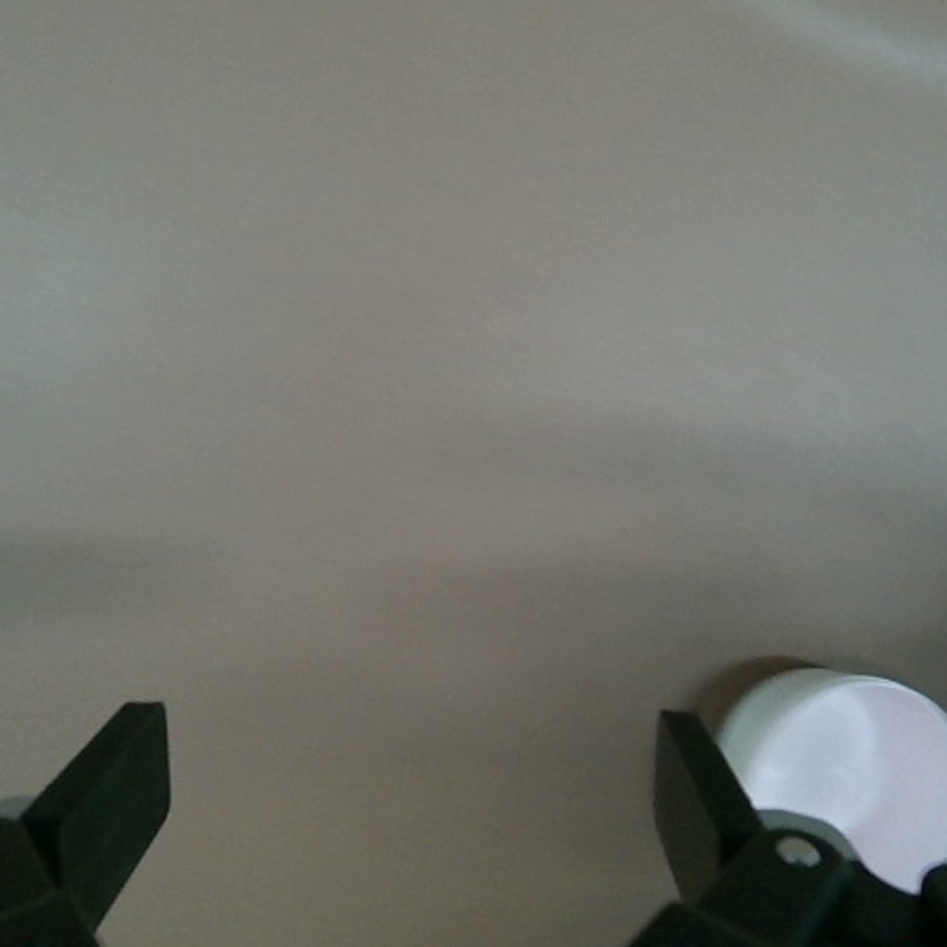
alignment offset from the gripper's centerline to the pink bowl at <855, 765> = right: 21.1 cm, down: 12.7 cm
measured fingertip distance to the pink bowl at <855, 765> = 35.2 cm
